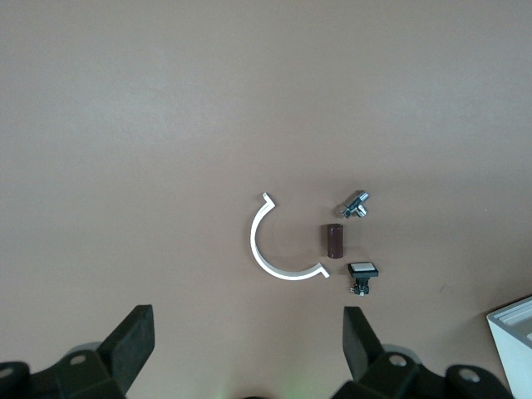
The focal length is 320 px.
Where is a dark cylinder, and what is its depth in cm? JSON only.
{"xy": [335, 230], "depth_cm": 59.2}
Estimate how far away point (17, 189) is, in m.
0.579
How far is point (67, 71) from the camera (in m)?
0.546
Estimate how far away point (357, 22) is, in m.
0.549
